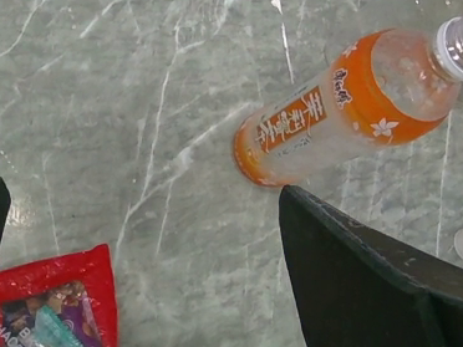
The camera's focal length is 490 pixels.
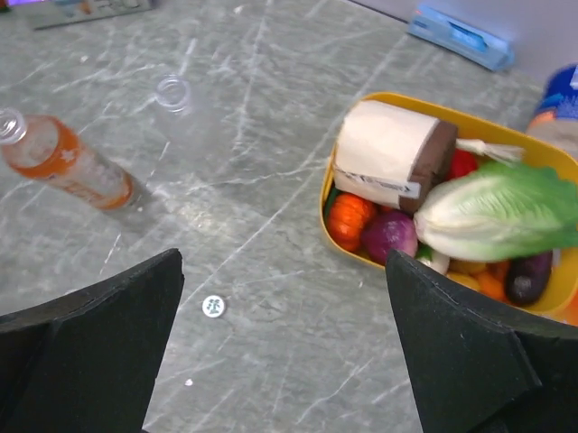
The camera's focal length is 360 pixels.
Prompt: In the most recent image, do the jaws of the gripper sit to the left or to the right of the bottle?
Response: right

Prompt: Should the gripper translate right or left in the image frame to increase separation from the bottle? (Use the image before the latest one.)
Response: left

